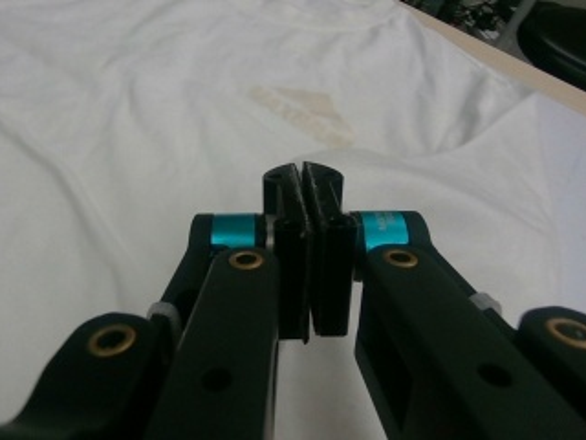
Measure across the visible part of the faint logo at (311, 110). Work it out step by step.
Actual span ≈ 6.7 cm
Edge pixels: (272, 86), (355, 137)
Apparent span = √((355 − 272)² + (137 − 86)²) = 97 px
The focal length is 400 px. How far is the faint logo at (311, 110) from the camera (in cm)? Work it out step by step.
Depth = focal length × actual span ÷ apparent span = 400 × 6.7 ÷ 97 = 27.6 cm
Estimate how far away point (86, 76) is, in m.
0.255
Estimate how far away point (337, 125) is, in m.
0.260
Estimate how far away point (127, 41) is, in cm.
28.1
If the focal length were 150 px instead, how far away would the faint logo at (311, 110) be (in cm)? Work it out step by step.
Depth = focal length × actual span ÷ apparent span = 150 × 6.7 ÷ 97 = 10.4 cm
